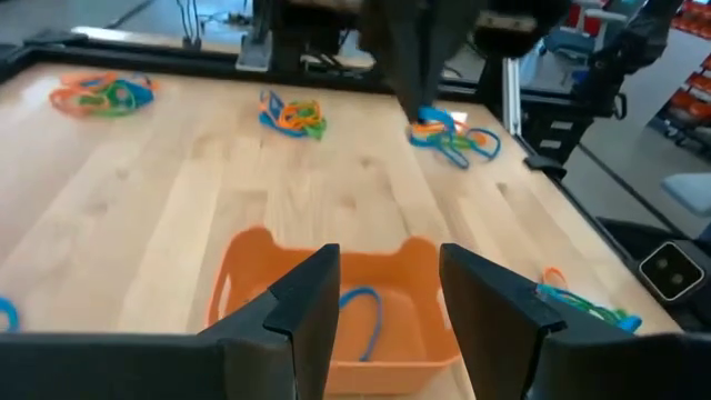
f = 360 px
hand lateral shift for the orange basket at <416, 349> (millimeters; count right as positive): 31
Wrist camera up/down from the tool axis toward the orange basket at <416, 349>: down
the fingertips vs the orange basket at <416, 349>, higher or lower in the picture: higher
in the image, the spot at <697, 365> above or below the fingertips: below
